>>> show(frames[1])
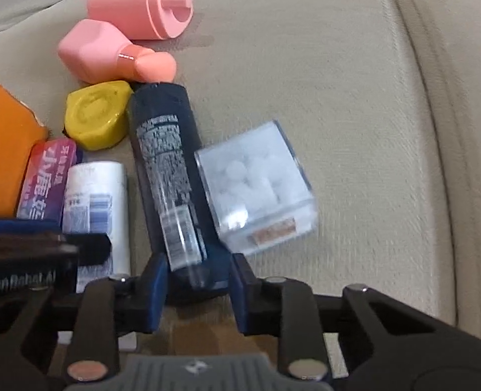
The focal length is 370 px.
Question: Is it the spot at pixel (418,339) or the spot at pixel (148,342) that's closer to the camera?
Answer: spot at pixel (418,339)

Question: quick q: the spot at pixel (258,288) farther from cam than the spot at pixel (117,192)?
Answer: No

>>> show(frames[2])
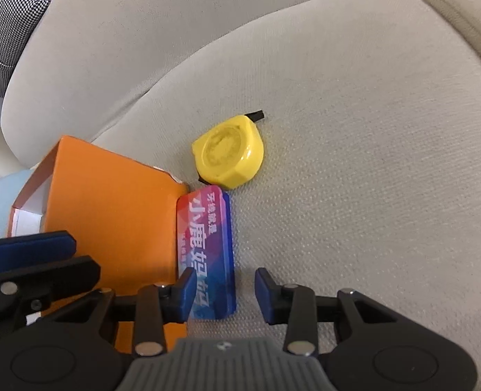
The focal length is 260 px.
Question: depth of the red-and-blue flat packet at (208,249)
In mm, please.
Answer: 163

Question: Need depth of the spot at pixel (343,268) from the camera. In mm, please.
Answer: 128

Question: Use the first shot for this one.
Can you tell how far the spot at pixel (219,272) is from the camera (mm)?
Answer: 160

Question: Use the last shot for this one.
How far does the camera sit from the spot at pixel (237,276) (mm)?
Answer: 162

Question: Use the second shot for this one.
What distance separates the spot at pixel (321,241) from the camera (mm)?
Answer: 141

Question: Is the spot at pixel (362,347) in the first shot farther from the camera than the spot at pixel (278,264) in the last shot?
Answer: No

